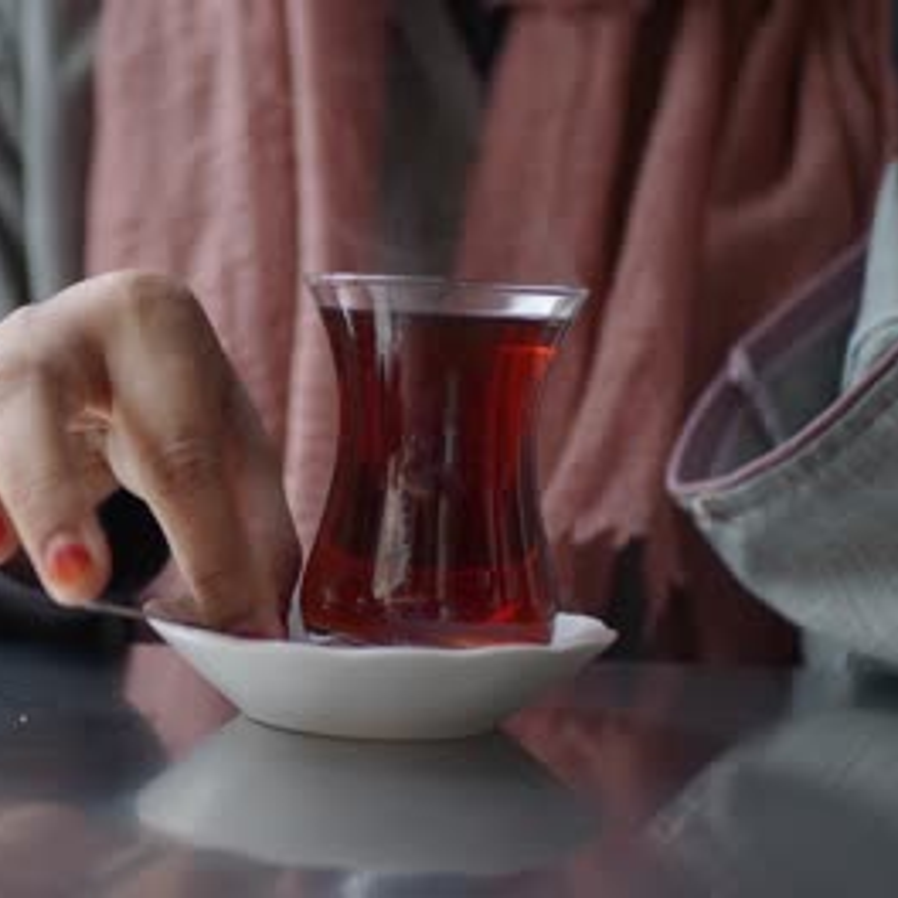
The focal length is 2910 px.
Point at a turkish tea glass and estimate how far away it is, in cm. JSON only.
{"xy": [437, 464], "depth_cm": 69.3}
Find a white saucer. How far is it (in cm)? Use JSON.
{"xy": [386, 678], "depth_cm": 66.4}
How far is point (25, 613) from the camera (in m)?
0.825
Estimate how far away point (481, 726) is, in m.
0.690
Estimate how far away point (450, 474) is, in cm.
69.2
